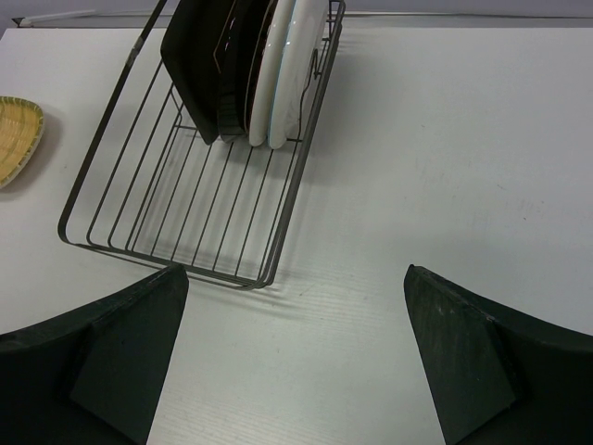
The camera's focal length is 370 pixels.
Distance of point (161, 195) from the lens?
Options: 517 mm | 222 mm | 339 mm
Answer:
517 mm
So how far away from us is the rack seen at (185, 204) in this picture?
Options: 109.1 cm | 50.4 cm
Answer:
50.4 cm
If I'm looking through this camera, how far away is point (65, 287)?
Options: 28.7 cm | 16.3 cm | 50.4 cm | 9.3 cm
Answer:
50.4 cm
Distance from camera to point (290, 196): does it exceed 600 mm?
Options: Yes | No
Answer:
No
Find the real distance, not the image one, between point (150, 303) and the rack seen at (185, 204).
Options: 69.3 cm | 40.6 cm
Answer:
40.6 cm
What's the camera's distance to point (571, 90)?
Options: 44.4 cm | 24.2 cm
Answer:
44.4 cm
